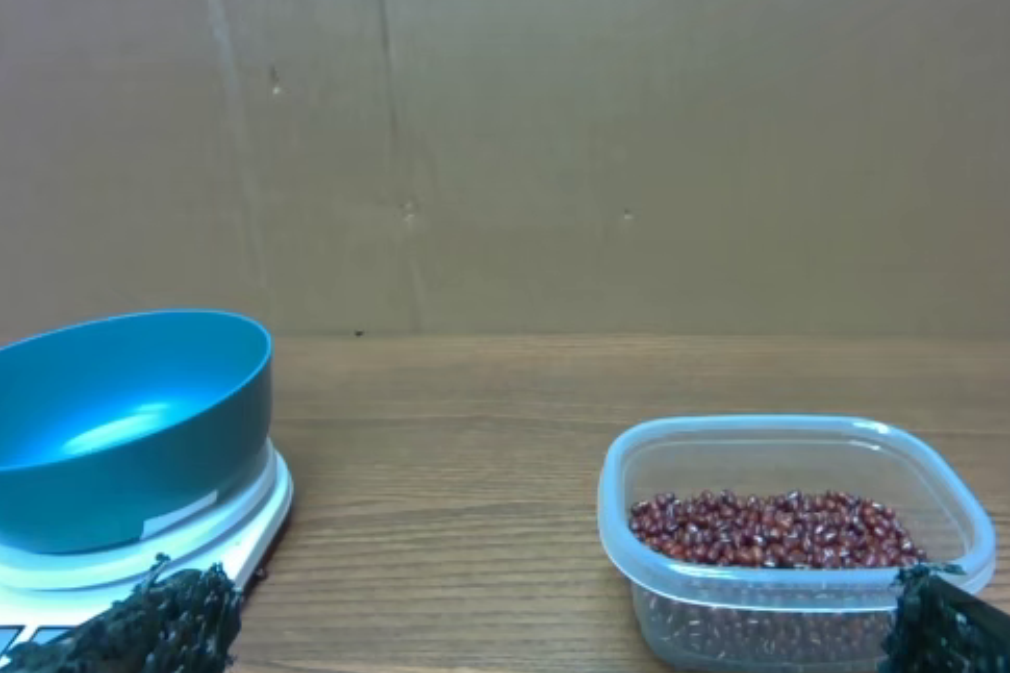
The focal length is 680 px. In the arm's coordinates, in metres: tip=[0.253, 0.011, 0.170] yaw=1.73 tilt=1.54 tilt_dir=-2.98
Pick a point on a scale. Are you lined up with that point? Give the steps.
Scale: at (3, 599)
Spot straight below the gripper: below the image
Gap right in the image: about -0.268 m
Gap up in the image: about 0.161 m
Image right, in the arm's axes = (cos(yaw), sin(yaw)) = (cos(1.73), sin(1.73)) = (-0.159, 0.987)
Image up, in the arm's axes = (-sin(yaw), cos(yaw)) = (-0.987, -0.159)
Move = gap right * image right + gap up * image up = -0.268 * (-0.159, 0.987) + 0.161 * (-0.987, -0.159) = (-0.116, -0.290) m
Target = tip + move = (0.253, 0.011) + (-0.116, -0.290) = (0.137, -0.279) m
Distance to move = sqrt((-0.116)^2 + (-0.290)^2) = 0.312 m
Lined up (within 0.02 m)? 0.312 >= 0.02, so no
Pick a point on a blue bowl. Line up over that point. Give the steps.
Blue bowl: at (48, 426)
Spot straight below the gripper: below the image
Gap right in the image: about -0.302 m
Gap up in the image: about 0.257 m
Image right, in the arm's axes = (cos(yaw), sin(yaw)) = (cos(1.73), sin(1.73)) = (-0.159, 0.987)
Image up, in the arm's axes = (-sin(yaw), cos(yaw)) = (-0.987, -0.159)
Move = gap right * image right + gap up * image up = -0.302 * (-0.159, 0.987) + 0.257 * (-0.987, -0.159) = (-0.206, -0.339) m
Target = tip + move = (0.253, 0.011) + (-0.206, -0.339) = (0.047, -0.328) m
Distance to move = sqrt((-0.206)^2 + (-0.339)^2) = 0.397 m
Lined up to begin with (within 0.02 m)? 0.397 >= 0.02, so no
